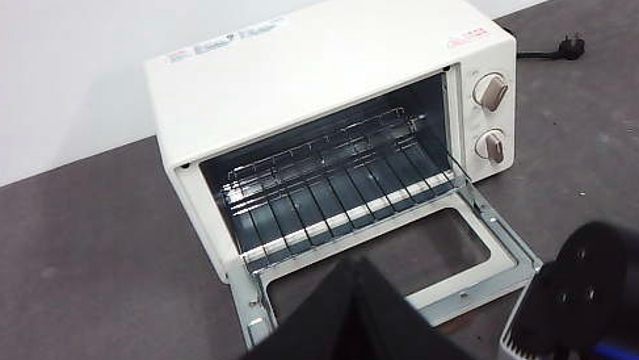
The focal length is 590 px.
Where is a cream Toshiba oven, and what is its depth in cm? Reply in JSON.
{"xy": [286, 116], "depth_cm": 55.6}
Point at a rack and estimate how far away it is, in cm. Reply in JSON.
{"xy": [377, 166], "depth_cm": 73.9}
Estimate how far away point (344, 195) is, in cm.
71.0
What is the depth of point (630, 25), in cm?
93.2
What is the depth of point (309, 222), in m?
0.684
